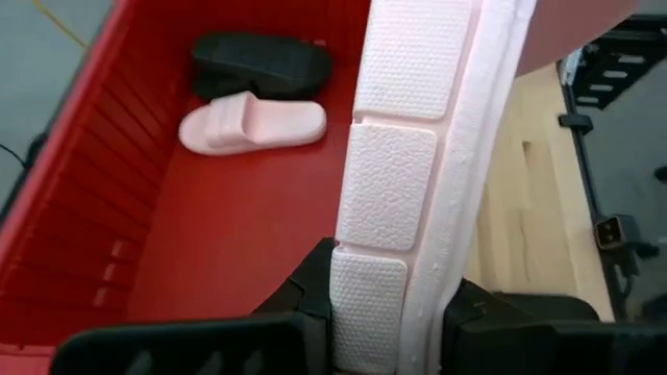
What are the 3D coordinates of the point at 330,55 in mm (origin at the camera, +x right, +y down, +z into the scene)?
(-10, -256, 636)

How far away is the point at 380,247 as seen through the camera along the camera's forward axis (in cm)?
6.8

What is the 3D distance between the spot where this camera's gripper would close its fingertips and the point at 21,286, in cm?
40.2

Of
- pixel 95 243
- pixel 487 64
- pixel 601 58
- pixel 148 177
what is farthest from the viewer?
pixel 601 58

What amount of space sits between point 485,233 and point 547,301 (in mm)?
128

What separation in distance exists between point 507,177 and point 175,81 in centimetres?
60.1

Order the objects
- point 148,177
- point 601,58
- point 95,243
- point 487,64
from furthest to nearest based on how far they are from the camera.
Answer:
1. point 601,58
2. point 148,177
3. point 95,243
4. point 487,64

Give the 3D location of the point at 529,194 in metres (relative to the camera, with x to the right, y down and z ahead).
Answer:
(0.330, 0.005, 0.571)

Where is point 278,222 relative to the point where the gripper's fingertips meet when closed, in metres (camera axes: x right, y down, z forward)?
(-0.102, 0.031, 0.431)

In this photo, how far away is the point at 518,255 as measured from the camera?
0.530 m

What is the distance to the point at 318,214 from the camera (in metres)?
0.545

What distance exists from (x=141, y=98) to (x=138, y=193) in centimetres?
14.2

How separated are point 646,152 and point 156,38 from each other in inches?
79.10

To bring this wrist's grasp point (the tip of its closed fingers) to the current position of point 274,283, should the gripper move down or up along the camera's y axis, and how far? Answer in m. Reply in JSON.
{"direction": "down", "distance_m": 0.118}

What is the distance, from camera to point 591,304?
49.4 cm

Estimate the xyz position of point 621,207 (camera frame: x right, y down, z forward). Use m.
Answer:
(1.235, 0.072, 1.446)

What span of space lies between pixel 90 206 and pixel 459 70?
485 millimetres

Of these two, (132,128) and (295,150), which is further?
(295,150)

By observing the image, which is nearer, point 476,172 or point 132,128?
point 476,172

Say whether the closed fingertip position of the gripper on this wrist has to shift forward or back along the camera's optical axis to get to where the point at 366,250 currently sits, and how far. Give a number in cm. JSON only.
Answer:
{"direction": "back", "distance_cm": 4.1}

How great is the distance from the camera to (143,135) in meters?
0.508

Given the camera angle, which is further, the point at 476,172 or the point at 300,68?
the point at 300,68

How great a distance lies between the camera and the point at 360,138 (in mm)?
68

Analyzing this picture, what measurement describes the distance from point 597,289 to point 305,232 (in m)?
0.449

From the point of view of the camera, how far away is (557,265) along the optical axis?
52.2 cm

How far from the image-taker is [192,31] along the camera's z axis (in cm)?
59.5

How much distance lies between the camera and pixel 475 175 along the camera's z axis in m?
0.064
